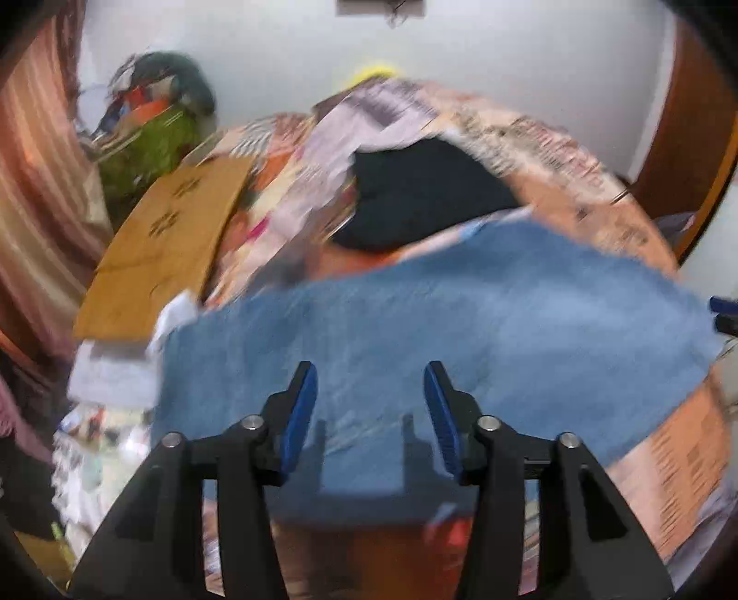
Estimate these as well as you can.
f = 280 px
Along the viewing direction, how far away is the wooden board at (170,240)?
43.3 cm

What distance separates the spot at (561,423) from the wooden board at (170,240)?
61.1 cm

Find the distance between the jeans at (461,323) and the camera.
20.5 cm

The spot at (174,258) to the jeans at (461,323), how far?
46.5 cm

Depth estimate for the black garment at (424,199), please.
36.6 cm

If I'm looking through this camera, how far away is the spot at (289,434)?
7.3 cm

Can you tell me whether the spot at (140,380) or the spot at (561,423) is closer to the camera?
the spot at (561,423)

